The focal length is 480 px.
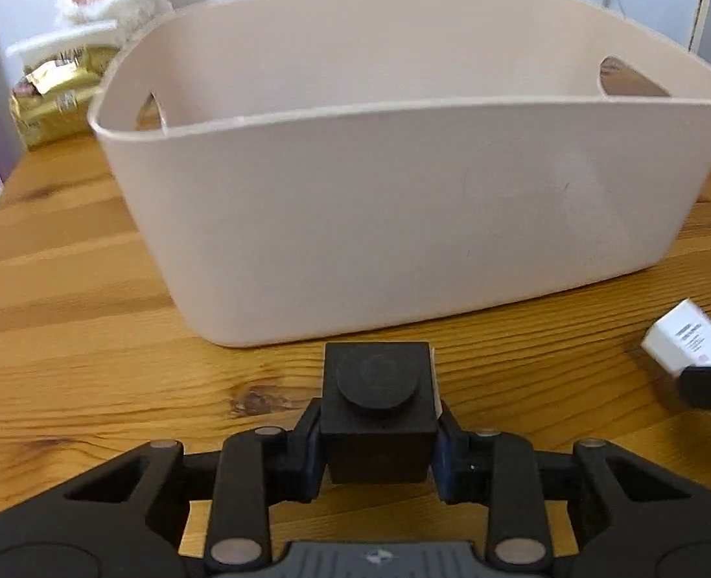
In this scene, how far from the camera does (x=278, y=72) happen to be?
29.8 centimetres

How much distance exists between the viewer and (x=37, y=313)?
242 millimetres

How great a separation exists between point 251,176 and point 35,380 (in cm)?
17.2

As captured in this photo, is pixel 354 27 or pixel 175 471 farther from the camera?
pixel 354 27

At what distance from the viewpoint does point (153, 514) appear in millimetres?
71

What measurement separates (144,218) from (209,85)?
17.4 cm

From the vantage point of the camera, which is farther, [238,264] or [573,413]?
[573,413]

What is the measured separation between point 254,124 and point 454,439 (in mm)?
96

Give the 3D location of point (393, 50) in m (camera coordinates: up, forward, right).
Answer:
(0.164, 0.305, 0.025)

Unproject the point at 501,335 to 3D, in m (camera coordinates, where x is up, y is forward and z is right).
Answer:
(-0.022, 0.219, 0.068)

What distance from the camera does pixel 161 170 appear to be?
13.5 centimetres

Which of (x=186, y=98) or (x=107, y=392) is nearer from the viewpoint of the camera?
(x=107, y=392)

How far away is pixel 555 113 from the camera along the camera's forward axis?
0.137 meters

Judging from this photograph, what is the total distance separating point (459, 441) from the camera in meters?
0.108

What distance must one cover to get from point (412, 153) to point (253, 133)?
1.87 inches

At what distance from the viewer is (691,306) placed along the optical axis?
17.6 cm

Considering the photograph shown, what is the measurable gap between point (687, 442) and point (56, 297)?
34.1cm

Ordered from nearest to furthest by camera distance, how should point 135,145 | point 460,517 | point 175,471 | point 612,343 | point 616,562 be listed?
point 616,562, point 175,471, point 135,145, point 460,517, point 612,343

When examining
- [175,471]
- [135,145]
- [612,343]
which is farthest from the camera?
[612,343]

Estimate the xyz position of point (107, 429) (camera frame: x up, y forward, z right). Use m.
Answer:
(-0.062, 0.191, -0.112)

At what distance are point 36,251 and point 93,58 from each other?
0.721 ft

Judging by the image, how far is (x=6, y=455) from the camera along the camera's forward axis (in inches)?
7.04

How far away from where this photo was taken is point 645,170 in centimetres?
16.8
